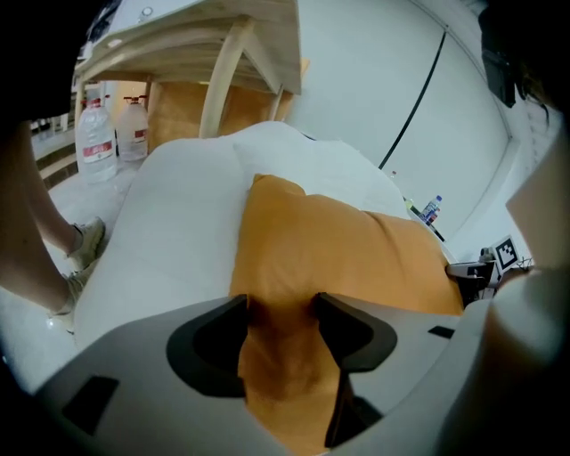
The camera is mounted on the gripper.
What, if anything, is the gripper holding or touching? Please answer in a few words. An orange-brown piece of fabric.
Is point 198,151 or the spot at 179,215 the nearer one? the spot at 179,215
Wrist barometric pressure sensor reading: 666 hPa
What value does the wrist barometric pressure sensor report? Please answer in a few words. 666 hPa
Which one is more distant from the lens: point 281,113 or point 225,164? point 281,113
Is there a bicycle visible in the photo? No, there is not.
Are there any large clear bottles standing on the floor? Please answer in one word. Yes
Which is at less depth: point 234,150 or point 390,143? point 234,150
